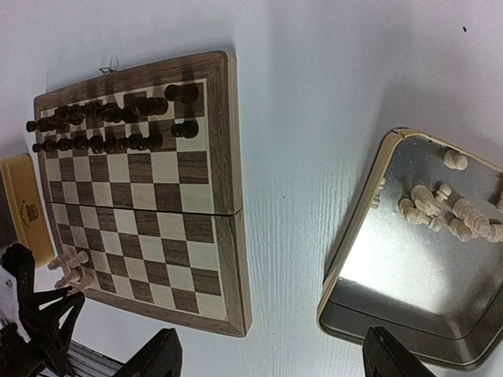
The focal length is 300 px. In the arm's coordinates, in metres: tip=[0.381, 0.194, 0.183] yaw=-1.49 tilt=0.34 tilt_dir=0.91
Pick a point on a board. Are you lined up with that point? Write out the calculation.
Board: pixel (154, 217)
Spot straight below the gripper: (323, 202)
Error right in the image ≈ -0.164 m
Error up in the image ≈ -0.018 m
Image right, in the arm's axes = (cos(yaw), sin(yaw)) = (cos(-1.49), sin(-1.49)) = (0.081, -0.997)
Image up, in the arm's axes = (-sin(yaw), cos(yaw)) = (0.997, 0.081)
Move = error right × image right + error up × image up = -0.164 × (0.081, -0.997) + (-0.018) × (0.997, 0.081) = (-0.031, 0.162) m
New position = tip + move = (0.381, 0.194) + (-0.031, 0.162) = (0.350, 0.356) m
Length of the move = √((-0.031)² + 0.162²) = 0.165 m
Lined up (within 0.02 m)? 0.165 ≥ 0.02, so no
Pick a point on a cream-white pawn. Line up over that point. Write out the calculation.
Cream-white pawn: pixel (454, 160)
Spot straight below the gripper: (323, 202)
Error right in the image ≈ 0.108 m
Error up in the image ≈ 0.046 m
Image right, in the arm's axes = (cos(yaw), sin(yaw)) = (cos(-1.49), sin(-1.49)) = (0.081, -0.997)
Image up, in the arm's axes = (-sin(yaw), cos(yaw)) = (0.997, 0.081)
Move = error right × image right + error up × image up = 0.108 × (0.081, -0.997) + 0.046 × (0.997, 0.081) = (0.055, -0.104) m
New position = tip + move = (0.381, 0.194) + (0.055, -0.104) = (0.436, 0.090) m
Length of the move = √(0.055² + (-0.104)²) = 0.118 m
Lined up before moving (within 0.02 m)? 0.118 ≥ 0.02, so no
